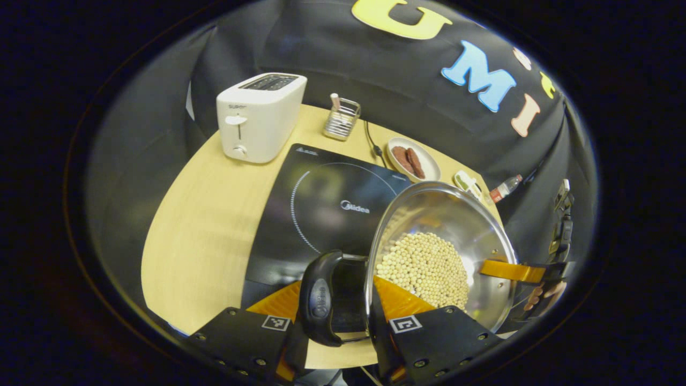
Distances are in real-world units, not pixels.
### Quick check: how far is the point at (463, 118) from the point at (369, 126)?
34.1 centimetres

### Find the distance between the point at (397, 255) and the camera.
19.5 centimetres

### Let me know the depth of the point at (306, 256).
17.2 centimetres

### Is the point at (369, 126) in excess of 90 centimetres from the lens?
nope

### Taking depth into account, what's the distance between the point at (397, 255) and the point at (290, 274)?
13.0 centimetres

### how far away is the point at (290, 274) from the camera in this shot
15.3 centimetres

### Would you say the point at (463, 118) lies more than 19 centimetres from where the camera is?
yep

### Not the pixel distance, the real one: how far is the point at (342, 73) from the point at (435, 117)?
32.3 centimetres

